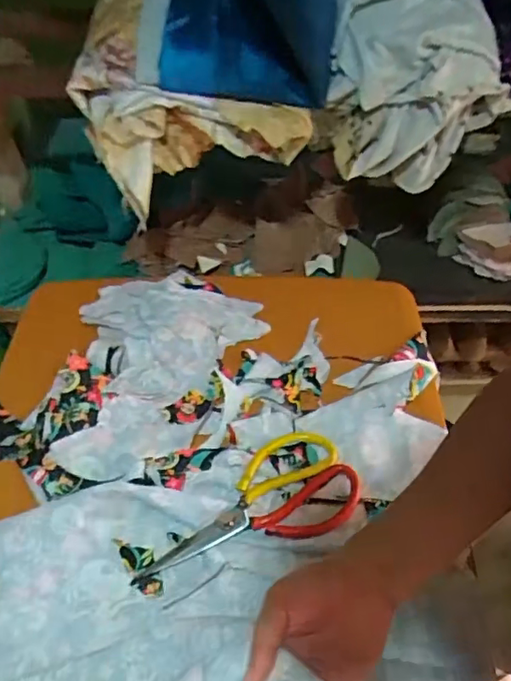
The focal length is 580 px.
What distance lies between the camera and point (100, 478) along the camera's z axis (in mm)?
557

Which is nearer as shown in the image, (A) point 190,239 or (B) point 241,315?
(B) point 241,315

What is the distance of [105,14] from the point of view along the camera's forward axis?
0.641 metres

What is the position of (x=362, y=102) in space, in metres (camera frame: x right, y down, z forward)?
(0.115, -0.251, 0.626)

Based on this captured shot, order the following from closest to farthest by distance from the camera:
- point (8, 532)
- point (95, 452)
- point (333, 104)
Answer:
point (8, 532), point (95, 452), point (333, 104)

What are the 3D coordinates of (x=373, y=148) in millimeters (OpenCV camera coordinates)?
(133, -213, 654)

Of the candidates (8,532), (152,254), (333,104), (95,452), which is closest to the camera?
(8,532)

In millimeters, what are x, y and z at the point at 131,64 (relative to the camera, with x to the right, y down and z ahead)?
(-123, -276, 619)

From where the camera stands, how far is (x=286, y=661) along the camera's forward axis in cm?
33.1

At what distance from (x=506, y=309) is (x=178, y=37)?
553mm

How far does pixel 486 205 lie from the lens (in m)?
0.848

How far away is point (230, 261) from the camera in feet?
2.791

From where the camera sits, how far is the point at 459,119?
638 millimetres

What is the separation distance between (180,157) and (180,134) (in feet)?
0.077

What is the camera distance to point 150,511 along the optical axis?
52.1 centimetres

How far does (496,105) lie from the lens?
24.99 inches

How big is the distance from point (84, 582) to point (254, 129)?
0.477 metres

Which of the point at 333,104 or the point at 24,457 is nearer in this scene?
the point at 24,457

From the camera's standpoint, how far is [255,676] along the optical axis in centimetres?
32.0

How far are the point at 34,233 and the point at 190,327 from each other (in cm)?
39.7

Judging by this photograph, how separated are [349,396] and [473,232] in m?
0.393

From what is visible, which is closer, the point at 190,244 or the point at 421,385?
the point at 421,385

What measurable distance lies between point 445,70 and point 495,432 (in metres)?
0.399
